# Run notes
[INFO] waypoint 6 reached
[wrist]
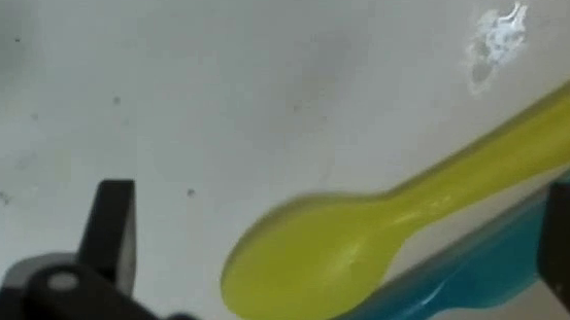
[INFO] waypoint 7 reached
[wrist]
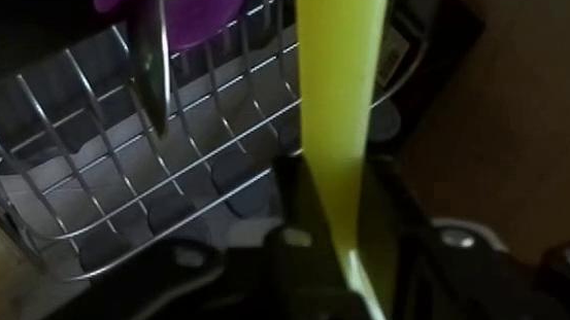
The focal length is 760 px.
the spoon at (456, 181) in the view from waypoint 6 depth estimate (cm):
22.9
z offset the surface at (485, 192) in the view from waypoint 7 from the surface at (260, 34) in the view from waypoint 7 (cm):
32.4
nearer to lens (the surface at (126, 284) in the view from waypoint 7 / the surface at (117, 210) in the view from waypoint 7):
surface at (126, 284) in the view from waypoint 7
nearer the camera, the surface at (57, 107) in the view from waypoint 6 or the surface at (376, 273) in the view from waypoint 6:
surface at (57, 107) in the view from waypoint 6
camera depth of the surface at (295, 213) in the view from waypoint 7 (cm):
14.2
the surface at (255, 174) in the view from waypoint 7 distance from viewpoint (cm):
57.5
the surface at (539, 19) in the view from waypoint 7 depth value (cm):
69.7
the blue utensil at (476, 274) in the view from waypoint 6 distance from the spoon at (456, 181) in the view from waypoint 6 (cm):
3.1
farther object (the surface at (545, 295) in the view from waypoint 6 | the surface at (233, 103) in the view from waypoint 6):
surface at (545, 295) in the view from waypoint 6
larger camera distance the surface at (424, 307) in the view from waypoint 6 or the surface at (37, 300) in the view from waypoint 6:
surface at (424, 307) in the view from waypoint 6
